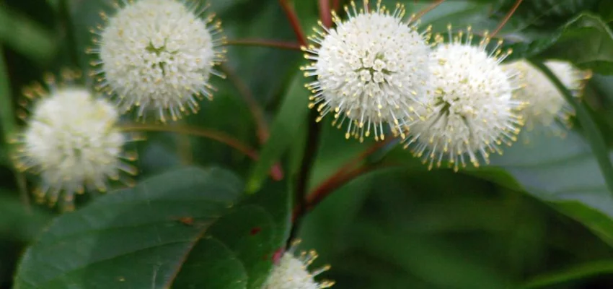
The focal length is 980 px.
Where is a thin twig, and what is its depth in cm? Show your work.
Pixel: (208, 135)
Opposite edges: (120, 126), (281, 171)
Size in the image = sqrt((281 - 120)**2 + (171 - 126)**2) = 167 px
True size ~ 4.6 cm
Depth = focal length * true size / size in the image = 980 * 4.6 / 167 = 27.0 cm
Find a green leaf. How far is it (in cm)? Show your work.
Pixel: (281, 131)
Opposite edges: (252, 191), (304, 79)
Size in the image = sqrt((304 - 252)**2 + (191 - 79)**2) = 123 px
True size ~ 3.1 cm
Depth = focal length * true size / size in the image = 980 * 3.1 / 123 = 24.7 cm
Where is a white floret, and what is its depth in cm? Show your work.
Pixel: (467, 105)
Opposite edges: (450, 165), (486, 35)
Size in the image = sqrt((486 - 450)**2 + (165 - 35)**2) = 135 px
True size ~ 3.2 cm
Depth = focal length * true size / size in the image = 980 * 3.2 / 135 = 23.2 cm
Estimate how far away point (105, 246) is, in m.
0.23
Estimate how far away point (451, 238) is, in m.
0.36
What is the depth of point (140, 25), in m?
0.23
